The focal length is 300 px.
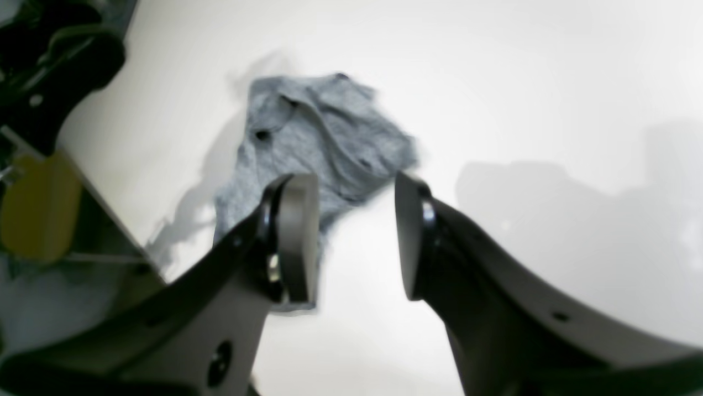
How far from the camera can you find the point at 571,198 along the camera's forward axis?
19.1 centimetres

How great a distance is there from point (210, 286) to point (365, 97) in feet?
0.791

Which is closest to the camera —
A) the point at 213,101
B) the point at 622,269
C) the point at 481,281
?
the point at 481,281

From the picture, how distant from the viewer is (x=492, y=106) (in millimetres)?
225

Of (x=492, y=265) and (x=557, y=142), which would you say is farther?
(x=557, y=142)

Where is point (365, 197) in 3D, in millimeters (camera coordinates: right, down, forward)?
(12, -1, 265)

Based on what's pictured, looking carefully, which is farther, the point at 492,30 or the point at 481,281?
the point at 492,30

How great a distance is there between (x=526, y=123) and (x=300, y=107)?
0.651ft

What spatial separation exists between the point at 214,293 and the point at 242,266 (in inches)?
0.42

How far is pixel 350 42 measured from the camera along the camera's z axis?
11.64 inches

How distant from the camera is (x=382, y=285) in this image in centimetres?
24.4

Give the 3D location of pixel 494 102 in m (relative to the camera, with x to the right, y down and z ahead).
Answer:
(0.107, -0.071, 0.225)

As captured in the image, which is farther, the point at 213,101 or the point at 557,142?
the point at 213,101

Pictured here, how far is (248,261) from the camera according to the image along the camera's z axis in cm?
7.6

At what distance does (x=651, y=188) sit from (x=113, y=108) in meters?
0.664

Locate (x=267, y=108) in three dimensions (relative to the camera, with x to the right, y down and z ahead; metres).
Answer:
(-0.087, -0.092, 0.313)

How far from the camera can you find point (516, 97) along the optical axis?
21.8cm

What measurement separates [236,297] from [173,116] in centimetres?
42.9

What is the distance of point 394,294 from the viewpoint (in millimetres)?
239

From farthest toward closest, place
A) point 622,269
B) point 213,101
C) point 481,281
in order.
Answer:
point 213,101 → point 622,269 → point 481,281

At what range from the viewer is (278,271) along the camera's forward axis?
3.39 inches

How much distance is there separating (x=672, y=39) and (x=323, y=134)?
251mm

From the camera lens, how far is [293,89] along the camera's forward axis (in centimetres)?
29.8
